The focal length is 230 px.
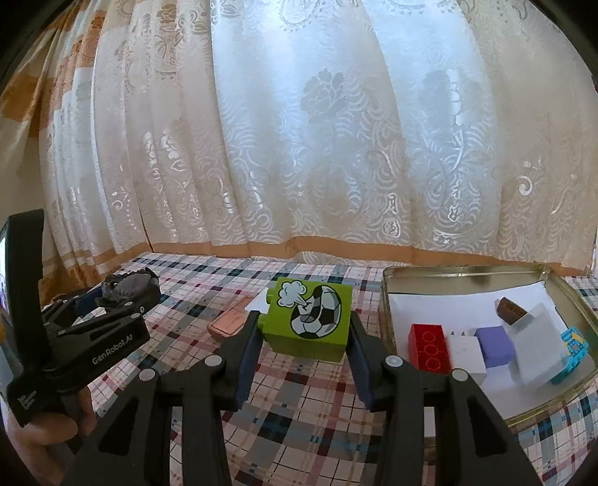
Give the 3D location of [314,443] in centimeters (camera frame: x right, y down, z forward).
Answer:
(1.0, 13.8, 12.9)

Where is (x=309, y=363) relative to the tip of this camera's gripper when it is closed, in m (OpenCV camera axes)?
(0.007, 0.064, 0.073)

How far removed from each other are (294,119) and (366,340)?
13.32 inches

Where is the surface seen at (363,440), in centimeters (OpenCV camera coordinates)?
(4.6, 13.5, 12.6)

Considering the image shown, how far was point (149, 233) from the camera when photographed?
0.492 m

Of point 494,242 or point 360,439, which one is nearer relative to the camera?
point 360,439

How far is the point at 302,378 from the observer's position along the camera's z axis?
18.8 centimetres

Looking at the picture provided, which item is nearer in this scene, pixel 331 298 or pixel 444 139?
pixel 331 298

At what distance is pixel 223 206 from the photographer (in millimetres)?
384

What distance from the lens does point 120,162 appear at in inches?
15.57

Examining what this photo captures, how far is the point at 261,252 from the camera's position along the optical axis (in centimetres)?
40.9

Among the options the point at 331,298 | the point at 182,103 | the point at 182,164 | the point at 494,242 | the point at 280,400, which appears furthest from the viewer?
the point at 182,164

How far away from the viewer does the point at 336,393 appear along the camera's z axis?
0.169m

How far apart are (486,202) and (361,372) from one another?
31.4 cm

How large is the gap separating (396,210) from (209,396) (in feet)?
1.030

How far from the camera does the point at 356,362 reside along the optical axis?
0.085m

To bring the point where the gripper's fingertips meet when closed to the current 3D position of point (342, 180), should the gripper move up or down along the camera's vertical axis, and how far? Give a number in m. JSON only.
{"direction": "up", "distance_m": 0.148}

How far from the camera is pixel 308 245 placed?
0.398 metres

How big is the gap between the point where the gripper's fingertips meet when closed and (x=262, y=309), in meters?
0.105

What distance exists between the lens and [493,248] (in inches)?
10.63

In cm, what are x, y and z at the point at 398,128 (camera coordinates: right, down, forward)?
(12.4, -16.6, 24.1)

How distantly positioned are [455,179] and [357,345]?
28.1 cm

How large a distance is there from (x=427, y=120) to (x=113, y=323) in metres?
0.380

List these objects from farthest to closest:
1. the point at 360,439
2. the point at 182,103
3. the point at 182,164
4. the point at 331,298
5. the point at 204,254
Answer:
1. the point at 204,254
2. the point at 182,164
3. the point at 182,103
4. the point at 360,439
5. the point at 331,298

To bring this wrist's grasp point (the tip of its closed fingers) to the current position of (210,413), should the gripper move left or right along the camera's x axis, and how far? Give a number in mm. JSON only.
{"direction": "left", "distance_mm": 27}

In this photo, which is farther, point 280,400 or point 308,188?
point 308,188

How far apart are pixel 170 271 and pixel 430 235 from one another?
18.62 inches
